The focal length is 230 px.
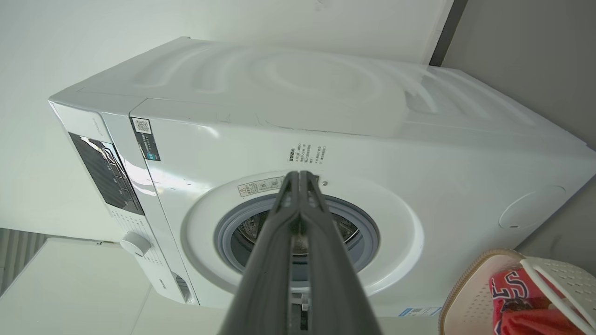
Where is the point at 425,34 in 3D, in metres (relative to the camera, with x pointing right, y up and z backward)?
(0.429, 0.435, -0.750)

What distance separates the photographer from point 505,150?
31.2 cm

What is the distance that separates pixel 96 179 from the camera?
37.2 cm

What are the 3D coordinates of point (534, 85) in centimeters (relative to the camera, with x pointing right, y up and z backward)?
(52.2, 17.3, -47.5)

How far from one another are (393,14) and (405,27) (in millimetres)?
61

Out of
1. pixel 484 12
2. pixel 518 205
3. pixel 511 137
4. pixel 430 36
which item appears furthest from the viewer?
pixel 430 36

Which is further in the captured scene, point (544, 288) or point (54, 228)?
point (54, 228)

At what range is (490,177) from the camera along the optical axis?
0.337m

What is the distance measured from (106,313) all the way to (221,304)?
1.069 m

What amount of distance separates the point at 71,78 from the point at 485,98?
52.27 inches

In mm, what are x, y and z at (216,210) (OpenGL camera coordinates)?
(-144, -82, -411)

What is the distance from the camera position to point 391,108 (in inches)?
14.95

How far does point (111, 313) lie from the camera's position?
1.161 metres

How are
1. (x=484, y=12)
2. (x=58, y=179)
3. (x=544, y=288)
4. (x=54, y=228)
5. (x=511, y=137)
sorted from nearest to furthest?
(x=544, y=288), (x=511, y=137), (x=484, y=12), (x=58, y=179), (x=54, y=228)

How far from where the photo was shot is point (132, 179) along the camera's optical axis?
1.153 feet

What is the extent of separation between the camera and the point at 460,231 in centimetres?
41.7

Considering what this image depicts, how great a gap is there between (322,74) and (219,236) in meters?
0.409

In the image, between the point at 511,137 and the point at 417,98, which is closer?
the point at 511,137

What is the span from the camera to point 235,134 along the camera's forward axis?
11.52 inches

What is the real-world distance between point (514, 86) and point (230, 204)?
697 mm

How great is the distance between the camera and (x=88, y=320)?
1123 millimetres

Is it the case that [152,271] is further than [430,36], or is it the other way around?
[430,36]

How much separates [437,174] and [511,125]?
188 millimetres
